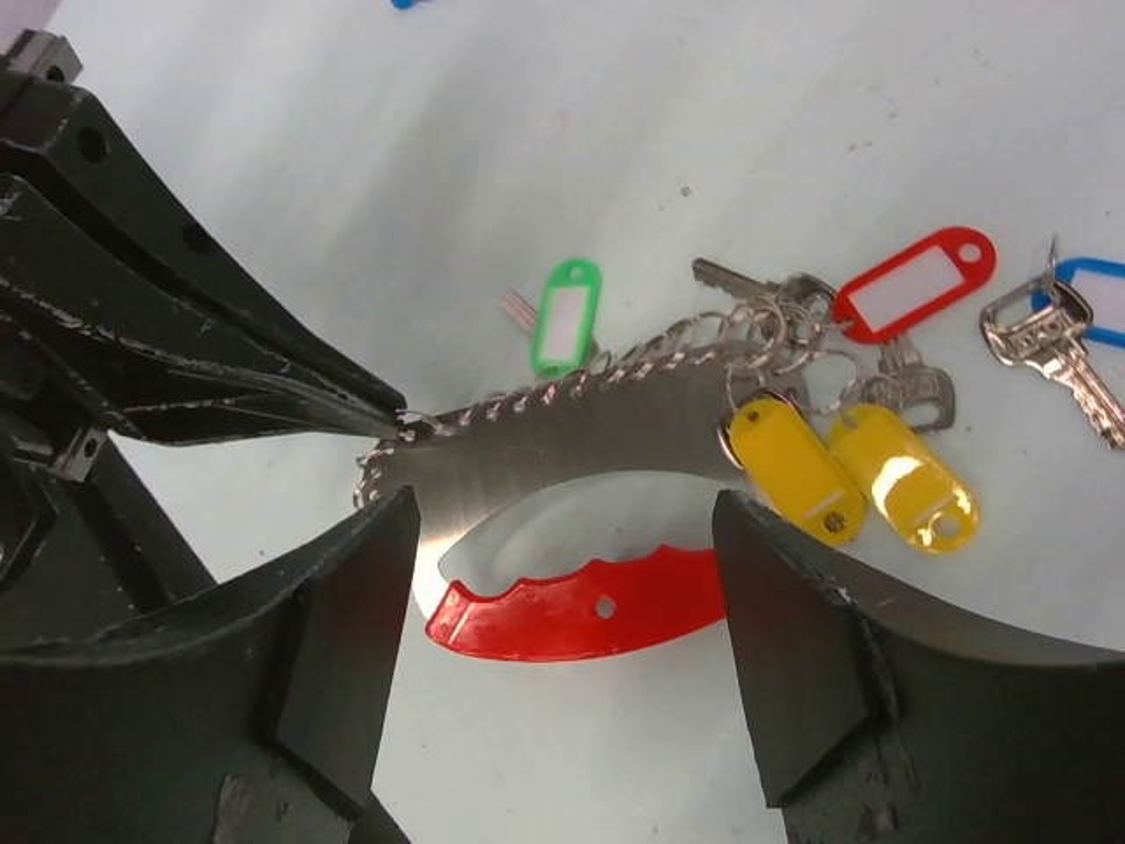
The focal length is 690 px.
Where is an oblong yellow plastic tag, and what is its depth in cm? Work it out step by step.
Location: (920, 496)
Edges: (845, 414), (962, 543)
Apparent span = √((962 - 845)² + (543 - 414)²) = 174 px
True span ≈ 4.7 cm
Depth = focal length × true span / apparent span = 690 × 4.7 / 174 = 18.6 cm
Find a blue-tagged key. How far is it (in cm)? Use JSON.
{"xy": [1099, 280], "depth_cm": 18.8}
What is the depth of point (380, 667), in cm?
12.1
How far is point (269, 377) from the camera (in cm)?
19.8
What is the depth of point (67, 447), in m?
0.204
